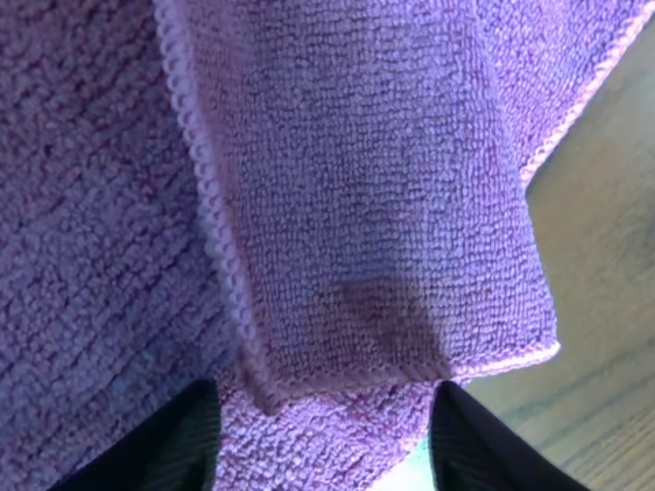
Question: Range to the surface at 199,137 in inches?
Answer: 3.2 in.

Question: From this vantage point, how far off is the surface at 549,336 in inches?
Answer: 3.7 in.

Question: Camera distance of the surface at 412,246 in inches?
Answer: 3.5 in.

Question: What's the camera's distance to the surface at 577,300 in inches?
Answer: 5.0 in.

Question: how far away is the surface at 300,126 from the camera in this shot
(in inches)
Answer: 3.3 in.

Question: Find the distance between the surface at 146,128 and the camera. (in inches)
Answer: 3.4 in.

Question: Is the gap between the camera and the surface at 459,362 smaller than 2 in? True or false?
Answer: False.

